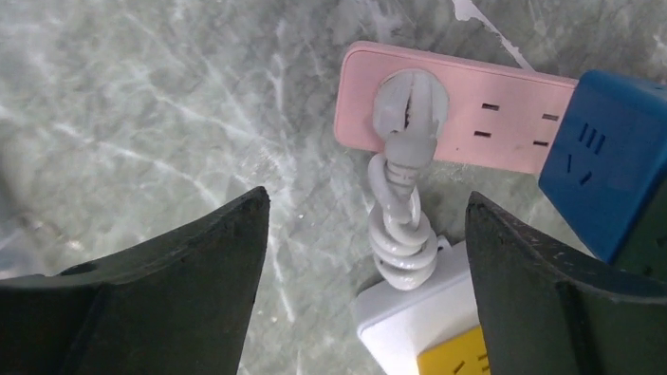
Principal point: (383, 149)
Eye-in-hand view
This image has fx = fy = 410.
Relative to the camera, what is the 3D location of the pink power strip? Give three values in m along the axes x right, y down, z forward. (0.054, -0.020, 0.176)
